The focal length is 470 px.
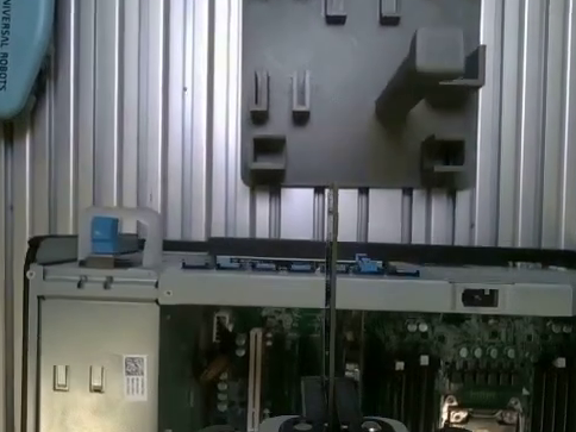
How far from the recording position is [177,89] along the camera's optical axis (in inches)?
16.61

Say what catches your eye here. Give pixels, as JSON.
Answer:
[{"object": "RAM stick", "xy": [333, 265]}]

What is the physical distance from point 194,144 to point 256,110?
6.7 cm

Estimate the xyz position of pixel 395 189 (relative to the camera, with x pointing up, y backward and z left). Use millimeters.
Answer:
(23, -421, -96)

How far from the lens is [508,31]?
0.426m

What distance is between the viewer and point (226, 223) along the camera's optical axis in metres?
0.418

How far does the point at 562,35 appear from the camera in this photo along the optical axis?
427 millimetres

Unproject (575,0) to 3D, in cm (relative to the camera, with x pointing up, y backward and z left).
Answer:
(19.3, -42.8, -25.8)

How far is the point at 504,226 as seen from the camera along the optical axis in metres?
0.420

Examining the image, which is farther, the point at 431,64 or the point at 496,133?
the point at 496,133

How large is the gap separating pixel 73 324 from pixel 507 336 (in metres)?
0.343

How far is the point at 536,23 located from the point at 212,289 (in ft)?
1.254

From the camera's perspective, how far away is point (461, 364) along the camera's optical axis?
395mm

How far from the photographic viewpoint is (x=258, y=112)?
401 millimetres

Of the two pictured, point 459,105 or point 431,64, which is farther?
point 459,105

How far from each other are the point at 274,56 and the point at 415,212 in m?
0.185

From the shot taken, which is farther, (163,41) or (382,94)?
(163,41)

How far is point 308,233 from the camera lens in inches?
16.53
